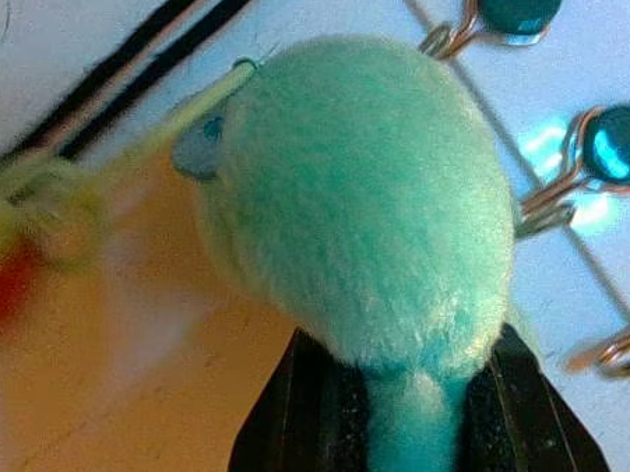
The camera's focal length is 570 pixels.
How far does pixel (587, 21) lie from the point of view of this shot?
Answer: Roughly 13.2 centimetres.
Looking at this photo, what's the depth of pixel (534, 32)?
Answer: Around 13.2 centimetres.
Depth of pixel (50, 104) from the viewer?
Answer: 13.0 centimetres, roughly.
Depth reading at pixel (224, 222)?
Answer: Around 8.3 centimetres.
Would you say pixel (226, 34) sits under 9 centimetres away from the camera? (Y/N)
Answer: N
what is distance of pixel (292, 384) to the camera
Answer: Somewhere near 7.3 centimetres.
